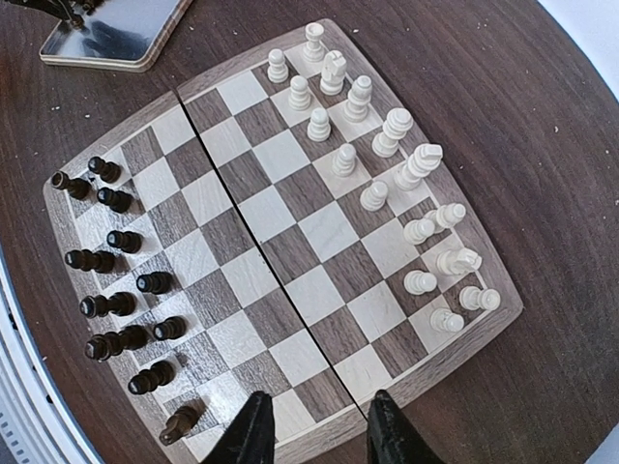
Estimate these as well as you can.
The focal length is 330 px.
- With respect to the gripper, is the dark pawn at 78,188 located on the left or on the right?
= left
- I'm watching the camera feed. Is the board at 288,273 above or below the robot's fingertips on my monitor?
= Above
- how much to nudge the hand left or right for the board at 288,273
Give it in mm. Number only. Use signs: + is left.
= 18
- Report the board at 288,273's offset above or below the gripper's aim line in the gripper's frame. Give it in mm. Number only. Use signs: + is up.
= -22
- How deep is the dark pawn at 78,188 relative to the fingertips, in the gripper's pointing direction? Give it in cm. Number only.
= 13.4
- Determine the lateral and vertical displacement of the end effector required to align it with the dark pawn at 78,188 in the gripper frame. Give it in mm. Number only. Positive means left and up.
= [179, 34]
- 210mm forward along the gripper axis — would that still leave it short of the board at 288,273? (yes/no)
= No
